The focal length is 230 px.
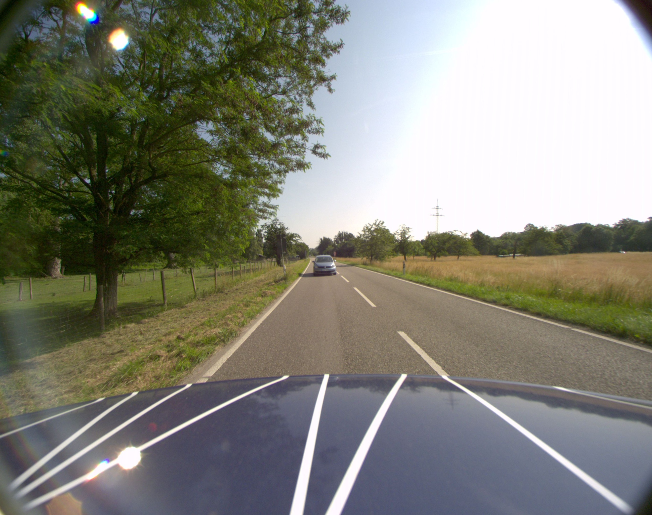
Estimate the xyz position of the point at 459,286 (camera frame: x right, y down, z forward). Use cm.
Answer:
(547, 109, 945)

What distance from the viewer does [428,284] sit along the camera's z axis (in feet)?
34.4

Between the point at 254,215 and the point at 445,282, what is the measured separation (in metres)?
8.94

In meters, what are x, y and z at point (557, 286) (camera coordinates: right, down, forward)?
(6.82, 0.77, 6.80)

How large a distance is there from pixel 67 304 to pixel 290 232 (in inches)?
979

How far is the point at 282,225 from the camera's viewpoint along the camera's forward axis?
3489cm

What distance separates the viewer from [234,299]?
393 inches

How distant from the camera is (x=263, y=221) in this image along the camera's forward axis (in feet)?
30.1

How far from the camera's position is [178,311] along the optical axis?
9189 millimetres

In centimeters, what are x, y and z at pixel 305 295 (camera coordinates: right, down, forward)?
(-93, 149, 961)

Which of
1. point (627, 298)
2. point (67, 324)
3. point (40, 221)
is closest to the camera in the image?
point (627, 298)

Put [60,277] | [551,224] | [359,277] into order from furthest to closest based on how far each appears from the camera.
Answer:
[551,224] → [60,277] → [359,277]

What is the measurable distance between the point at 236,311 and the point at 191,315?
2.10 m

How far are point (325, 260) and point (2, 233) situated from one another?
1753 cm

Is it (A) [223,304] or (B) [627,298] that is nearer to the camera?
(B) [627,298]

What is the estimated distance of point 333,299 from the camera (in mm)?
8463

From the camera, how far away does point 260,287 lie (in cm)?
1378

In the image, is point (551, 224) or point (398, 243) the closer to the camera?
point (398, 243)

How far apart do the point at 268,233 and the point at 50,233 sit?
86.2 feet

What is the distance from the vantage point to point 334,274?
18.6m

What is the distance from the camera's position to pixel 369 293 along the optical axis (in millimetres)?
9474

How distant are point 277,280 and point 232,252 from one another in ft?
11.8

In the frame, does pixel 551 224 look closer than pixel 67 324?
No
